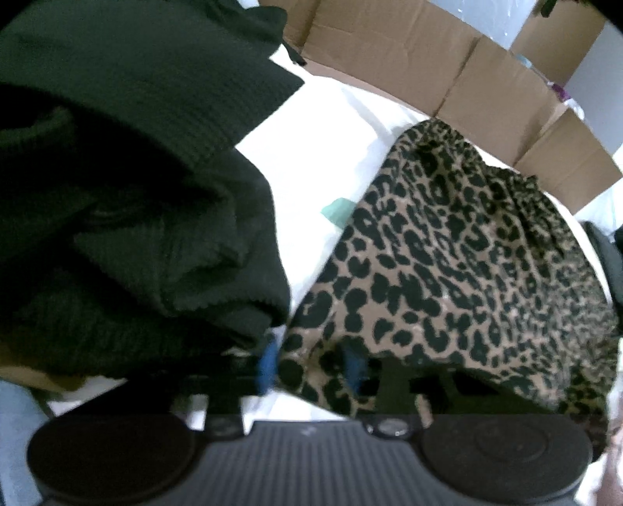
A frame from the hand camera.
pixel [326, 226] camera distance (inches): 8.2
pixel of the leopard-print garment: [460, 265]
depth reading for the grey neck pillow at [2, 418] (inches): No grey neck pillow in view
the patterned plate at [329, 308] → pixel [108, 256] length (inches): Can't see any patterned plate
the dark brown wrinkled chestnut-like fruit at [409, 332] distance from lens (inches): Dark brown wrinkled chestnut-like fruit not found
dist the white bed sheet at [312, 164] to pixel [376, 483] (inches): 9.3
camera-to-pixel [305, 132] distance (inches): 10.0
